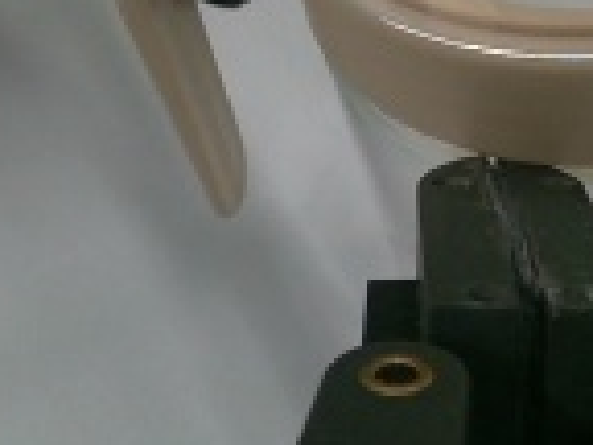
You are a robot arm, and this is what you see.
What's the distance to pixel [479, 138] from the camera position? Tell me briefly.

About 3.3 inches from the camera.

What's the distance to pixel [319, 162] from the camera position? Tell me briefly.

About 8.4 inches from the camera.

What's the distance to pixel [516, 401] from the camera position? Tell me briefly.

About 3.0 inches from the camera.

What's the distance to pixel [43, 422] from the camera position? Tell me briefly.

About 7.7 inches from the camera.

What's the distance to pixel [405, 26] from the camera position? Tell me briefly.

About 3.7 inches from the camera.

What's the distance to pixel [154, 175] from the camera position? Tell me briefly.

About 8.9 inches from the camera.

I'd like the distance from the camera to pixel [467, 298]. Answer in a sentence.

I'd say 3.0 inches.

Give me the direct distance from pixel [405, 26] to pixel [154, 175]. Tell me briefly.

5.5 inches or so.

